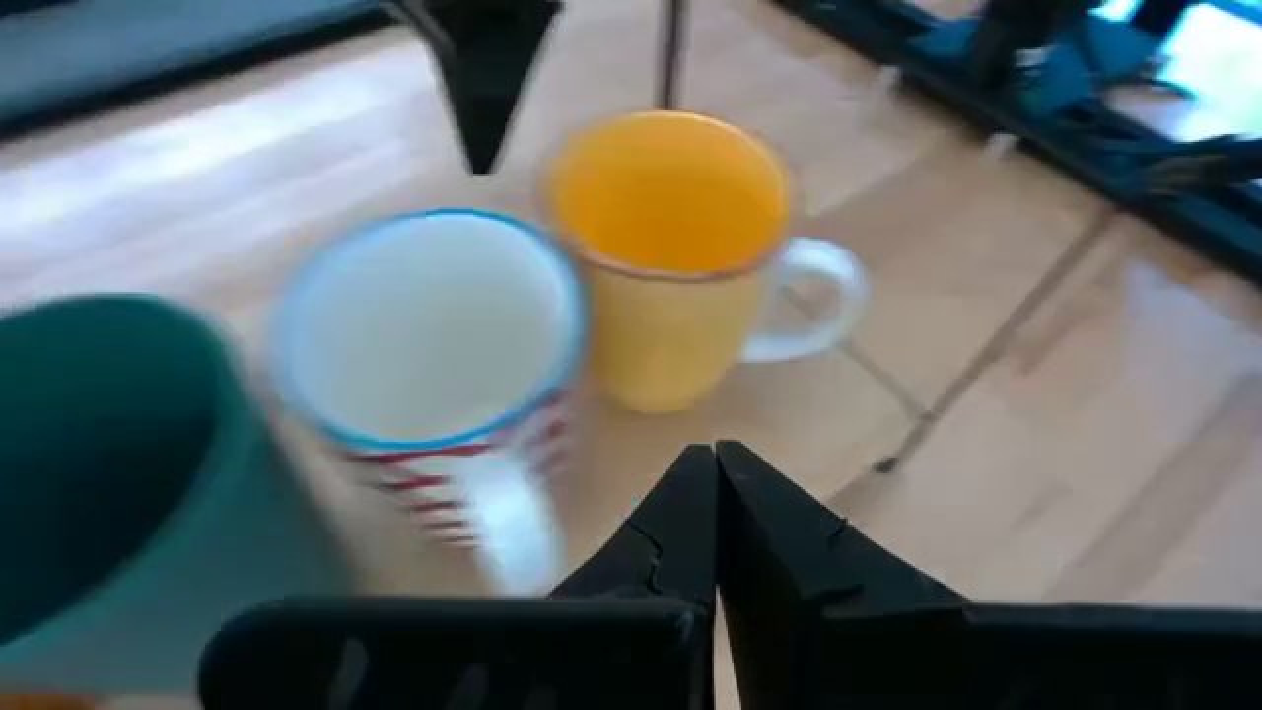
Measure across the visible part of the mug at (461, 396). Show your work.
Actual size ≈ 7.9 cm
Endpoints: (276, 376), (566, 408)
Apparent size = √((566 - 276)² + (408 - 376)²) = 292 px
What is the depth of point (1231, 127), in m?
0.503
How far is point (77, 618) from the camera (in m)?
0.112
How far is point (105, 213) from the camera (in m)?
0.406
